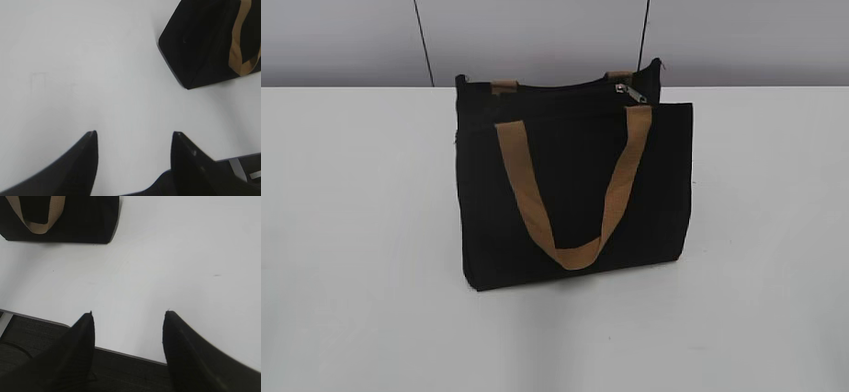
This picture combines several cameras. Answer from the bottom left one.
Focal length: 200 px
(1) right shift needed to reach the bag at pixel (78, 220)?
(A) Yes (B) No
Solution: B
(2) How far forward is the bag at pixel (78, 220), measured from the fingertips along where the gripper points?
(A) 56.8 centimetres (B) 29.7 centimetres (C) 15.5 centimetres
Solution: B
